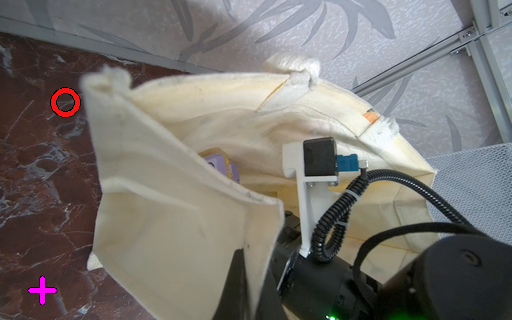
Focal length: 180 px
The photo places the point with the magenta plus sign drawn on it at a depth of 221 mm.
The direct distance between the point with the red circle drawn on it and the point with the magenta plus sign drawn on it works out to 235 mm.
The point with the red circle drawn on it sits 265 mm from the camera.
